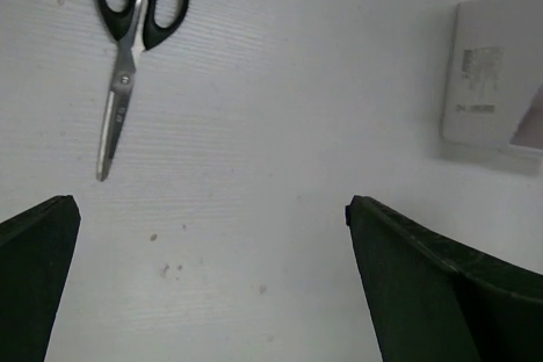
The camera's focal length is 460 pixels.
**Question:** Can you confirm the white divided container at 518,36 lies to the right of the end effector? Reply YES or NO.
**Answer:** YES

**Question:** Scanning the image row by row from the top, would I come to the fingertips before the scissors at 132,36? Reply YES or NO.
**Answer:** NO.

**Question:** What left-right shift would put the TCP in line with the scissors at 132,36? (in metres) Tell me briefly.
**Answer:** 0.060 m left or so.

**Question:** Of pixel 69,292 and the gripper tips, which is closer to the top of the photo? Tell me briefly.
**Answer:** The gripper tips are closer to the top edge than pixel 69,292.

